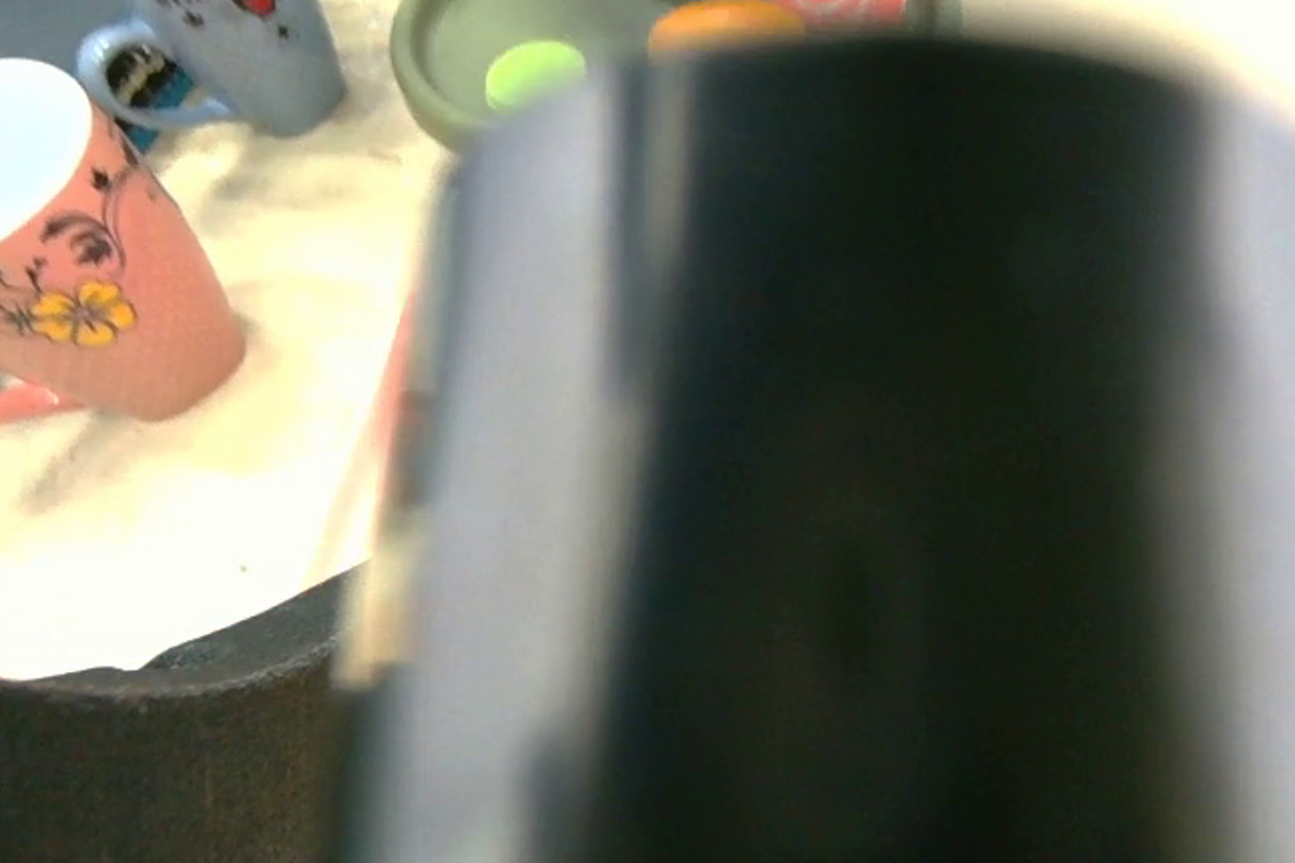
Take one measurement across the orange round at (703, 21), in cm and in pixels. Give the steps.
Actual size ~ 6.1 cm
Opposite edges: (653, 27), (792, 11)
Apparent size = sqrt((792 - 653)**2 + (27 - 11)**2) = 140 px
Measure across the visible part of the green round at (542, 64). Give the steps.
Actual size ~ 4.4 cm
Opposite edges: (486, 90), (577, 48)
Apparent size = sqrt((577 - 486)**2 + (90 - 48)**2) = 100 px
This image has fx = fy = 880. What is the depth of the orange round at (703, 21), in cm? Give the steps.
Depth = focal length * actual size / apparent size = 880 * 6.1 / 140 = 38.3 cm
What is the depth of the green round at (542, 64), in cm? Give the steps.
Depth = focal length * actual size / apparent size = 880 * 4.4 / 100 = 38.7 cm
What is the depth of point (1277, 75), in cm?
34.5
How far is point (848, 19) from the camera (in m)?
0.372
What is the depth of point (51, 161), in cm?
23.9
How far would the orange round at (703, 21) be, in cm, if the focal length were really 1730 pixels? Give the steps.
Depth = focal length * actual size / apparent size = 1730 * 6.1 / 140 = 75.4 cm
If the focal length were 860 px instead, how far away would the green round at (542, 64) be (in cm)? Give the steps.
Depth = focal length * actual size / apparent size = 860 * 4.4 / 100 = 37.8 cm
